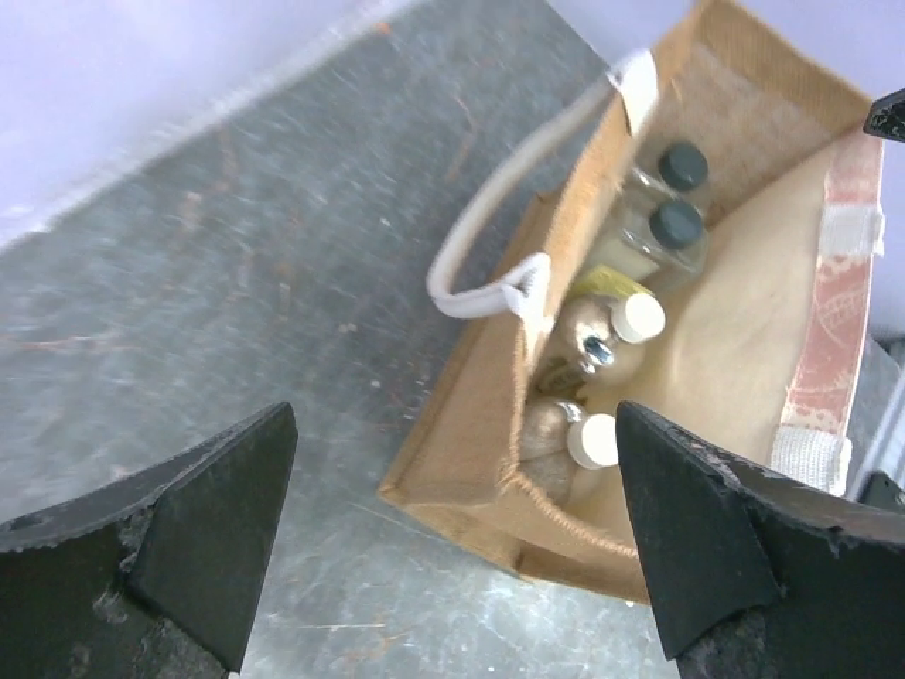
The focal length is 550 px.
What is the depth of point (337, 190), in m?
0.501
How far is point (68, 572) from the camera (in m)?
0.063
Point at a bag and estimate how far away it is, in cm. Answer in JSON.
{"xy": [752, 364], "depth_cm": 33.4}
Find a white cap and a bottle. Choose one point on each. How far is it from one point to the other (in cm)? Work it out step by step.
White cap: at (639, 317), depth: about 36.3 cm
Bottle: at (598, 338), depth: about 39.1 cm
Offset across the image: about 2.5 cm
Depth offset = 39.1 - 36.3 = 2.8 cm
Straight-line distance = sqrt(offset across the image^2 + depth offset^2) = sqrt(2.5^2 + 2.8^2) = 3.8 cm
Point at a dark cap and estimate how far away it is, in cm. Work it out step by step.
Location: (683, 169)
Opposite edges: (670, 147), (696, 186)
Size in the image = sqrt((696 - 670)^2 + (186 - 147)^2) = 47 px
True size: about 3.4 cm
Distance from the camera = focal length * true size / size in the image = 550 * 3.4 / 47 = 39.8 cm
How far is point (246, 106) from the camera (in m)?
0.494
